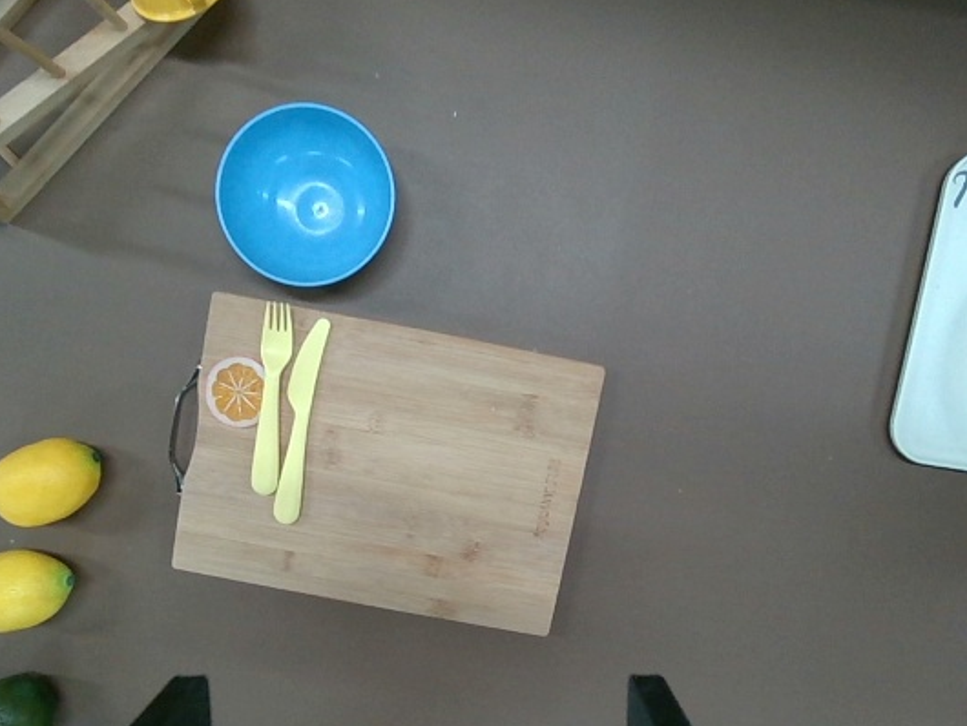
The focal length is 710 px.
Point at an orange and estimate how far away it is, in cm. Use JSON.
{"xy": [234, 387], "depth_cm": 58.1}
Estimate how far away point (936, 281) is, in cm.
59.4
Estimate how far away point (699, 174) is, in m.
0.584
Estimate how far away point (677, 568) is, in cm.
62.0
